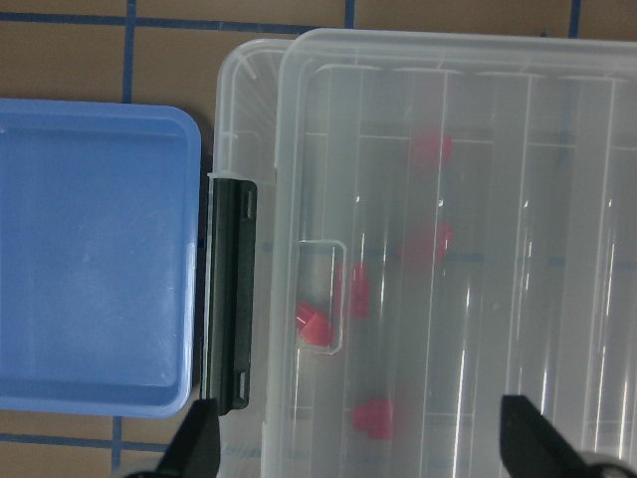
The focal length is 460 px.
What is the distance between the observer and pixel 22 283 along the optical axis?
20.35 inches

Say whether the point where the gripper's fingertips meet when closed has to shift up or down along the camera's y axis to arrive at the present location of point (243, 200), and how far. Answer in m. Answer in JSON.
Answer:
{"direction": "up", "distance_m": 0.087}

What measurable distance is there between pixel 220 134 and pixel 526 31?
1.211 ft

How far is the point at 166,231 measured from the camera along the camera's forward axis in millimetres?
511

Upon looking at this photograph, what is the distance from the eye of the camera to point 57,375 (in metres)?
0.52

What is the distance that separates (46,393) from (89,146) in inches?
10.92

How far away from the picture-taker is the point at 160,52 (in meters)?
0.50

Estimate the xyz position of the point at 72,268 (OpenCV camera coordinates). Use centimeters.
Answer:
(-27.8, 3.1, 51.5)

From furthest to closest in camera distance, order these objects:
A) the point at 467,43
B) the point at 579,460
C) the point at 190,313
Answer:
the point at 190,313, the point at 467,43, the point at 579,460

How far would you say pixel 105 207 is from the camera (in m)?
0.51

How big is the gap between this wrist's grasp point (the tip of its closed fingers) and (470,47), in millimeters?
257

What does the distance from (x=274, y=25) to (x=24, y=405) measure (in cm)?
49.7

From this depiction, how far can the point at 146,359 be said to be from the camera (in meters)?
0.52

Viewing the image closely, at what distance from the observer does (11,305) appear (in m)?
0.52

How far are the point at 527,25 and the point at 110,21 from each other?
0.45 meters

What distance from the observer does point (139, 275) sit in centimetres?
51.5

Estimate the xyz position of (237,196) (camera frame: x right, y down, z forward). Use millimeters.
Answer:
(-61, -32, 338)

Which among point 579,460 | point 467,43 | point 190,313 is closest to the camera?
point 579,460

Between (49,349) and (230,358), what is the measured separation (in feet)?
0.99

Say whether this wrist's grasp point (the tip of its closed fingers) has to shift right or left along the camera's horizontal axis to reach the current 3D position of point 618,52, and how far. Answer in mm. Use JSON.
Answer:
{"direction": "right", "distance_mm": 184}

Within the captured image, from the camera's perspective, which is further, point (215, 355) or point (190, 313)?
point (190, 313)

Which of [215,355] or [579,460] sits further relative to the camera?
[215,355]

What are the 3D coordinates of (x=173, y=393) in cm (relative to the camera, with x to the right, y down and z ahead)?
(-16.2, 16.8, 50.8)

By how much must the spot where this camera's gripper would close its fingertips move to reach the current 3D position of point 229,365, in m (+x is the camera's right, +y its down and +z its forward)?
(-0.080, 0.035, 0.181)

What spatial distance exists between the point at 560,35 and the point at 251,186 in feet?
1.29

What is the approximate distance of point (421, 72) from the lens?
34.6cm
